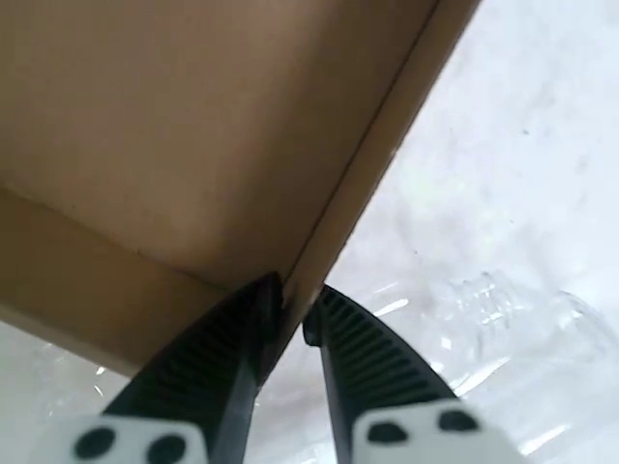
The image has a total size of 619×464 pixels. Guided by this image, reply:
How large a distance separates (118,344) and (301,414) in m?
0.087

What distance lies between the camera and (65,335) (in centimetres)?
11.0

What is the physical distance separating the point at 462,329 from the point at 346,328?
7.3 centimetres

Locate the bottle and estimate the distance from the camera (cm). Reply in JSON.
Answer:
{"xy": [494, 310], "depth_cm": 16.3}

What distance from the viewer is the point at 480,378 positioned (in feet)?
0.558

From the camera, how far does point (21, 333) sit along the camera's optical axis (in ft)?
0.548

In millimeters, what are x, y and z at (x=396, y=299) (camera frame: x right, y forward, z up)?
(29, 162, -25)

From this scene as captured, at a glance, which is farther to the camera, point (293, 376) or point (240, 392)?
point (293, 376)

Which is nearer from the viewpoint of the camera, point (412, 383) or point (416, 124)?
point (412, 383)

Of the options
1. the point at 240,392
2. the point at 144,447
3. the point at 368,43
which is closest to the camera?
the point at 144,447

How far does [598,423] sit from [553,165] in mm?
109

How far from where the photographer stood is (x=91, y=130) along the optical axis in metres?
0.141

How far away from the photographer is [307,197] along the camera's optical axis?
5.68 inches

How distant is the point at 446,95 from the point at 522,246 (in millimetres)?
61

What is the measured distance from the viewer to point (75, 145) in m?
0.142

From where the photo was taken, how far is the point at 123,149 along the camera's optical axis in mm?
143

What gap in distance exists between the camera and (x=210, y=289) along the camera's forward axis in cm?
15.1

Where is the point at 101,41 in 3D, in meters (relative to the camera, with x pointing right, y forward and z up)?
(-0.067, 0.134, 0.059)
